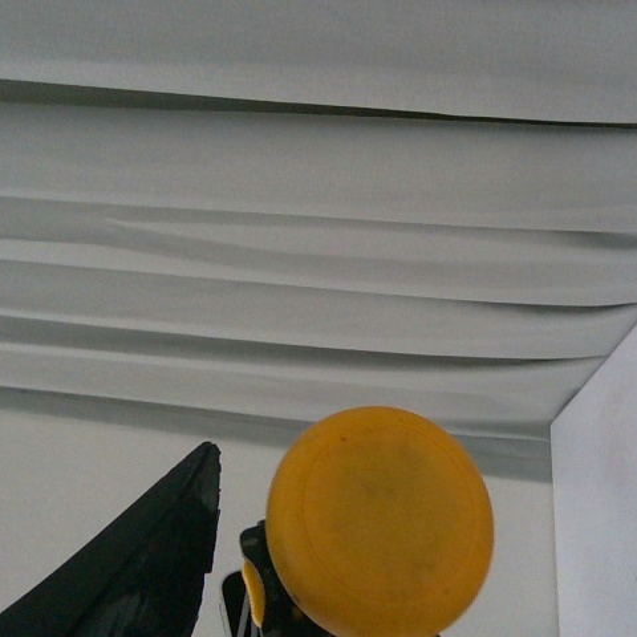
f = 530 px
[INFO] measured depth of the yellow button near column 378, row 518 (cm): 7.9
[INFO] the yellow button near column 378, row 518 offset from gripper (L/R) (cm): left by 0.7
